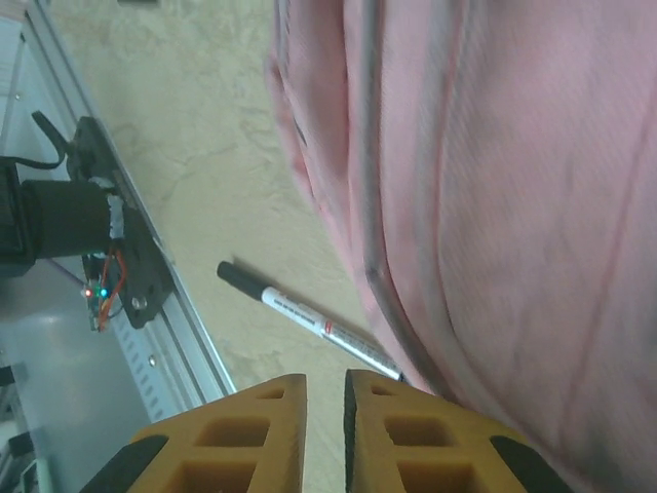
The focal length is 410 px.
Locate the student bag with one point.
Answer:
[493,185]

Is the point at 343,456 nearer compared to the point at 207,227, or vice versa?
the point at 343,456

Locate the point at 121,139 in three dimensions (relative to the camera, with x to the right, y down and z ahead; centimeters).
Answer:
(-17.6, -9.0, 34.6)

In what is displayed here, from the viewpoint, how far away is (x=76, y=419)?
0.479 meters

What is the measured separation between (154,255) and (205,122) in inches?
4.53

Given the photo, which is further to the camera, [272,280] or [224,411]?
[272,280]

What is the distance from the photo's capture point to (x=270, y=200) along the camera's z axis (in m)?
0.235

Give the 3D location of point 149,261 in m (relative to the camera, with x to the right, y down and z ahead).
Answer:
(-0.138, 0.014, 0.314)

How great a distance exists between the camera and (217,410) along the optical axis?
0.072 meters

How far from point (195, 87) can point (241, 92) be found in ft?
0.164

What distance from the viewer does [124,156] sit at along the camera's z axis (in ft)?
1.135

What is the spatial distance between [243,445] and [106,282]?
0.342 m

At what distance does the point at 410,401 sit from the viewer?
75 millimetres

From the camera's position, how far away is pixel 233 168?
254 millimetres

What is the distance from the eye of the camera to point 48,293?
1.655ft

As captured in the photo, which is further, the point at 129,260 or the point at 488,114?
the point at 129,260

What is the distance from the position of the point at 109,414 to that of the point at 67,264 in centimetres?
16.9

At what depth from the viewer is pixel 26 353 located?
598mm

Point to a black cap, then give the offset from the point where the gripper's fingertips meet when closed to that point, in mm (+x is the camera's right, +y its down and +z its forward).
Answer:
(241, 279), offset (-52, -12, 153)
